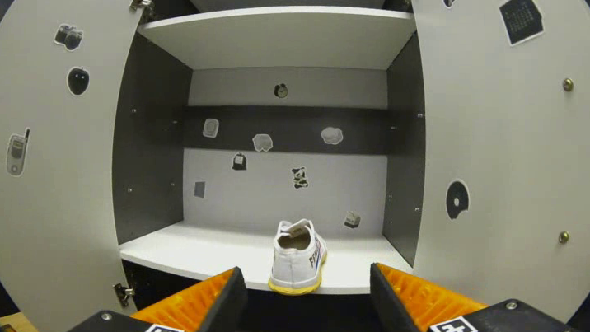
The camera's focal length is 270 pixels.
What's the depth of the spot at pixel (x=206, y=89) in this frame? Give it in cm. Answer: approx. 64.3 cm
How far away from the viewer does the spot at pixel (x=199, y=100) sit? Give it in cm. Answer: approx. 64.6 cm
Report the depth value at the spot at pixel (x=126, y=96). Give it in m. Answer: approx. 0.388 m
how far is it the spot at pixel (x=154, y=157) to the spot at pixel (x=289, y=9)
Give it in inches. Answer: approx. 17.0 in
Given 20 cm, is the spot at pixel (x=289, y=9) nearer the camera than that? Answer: no
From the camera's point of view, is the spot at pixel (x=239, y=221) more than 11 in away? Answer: yes
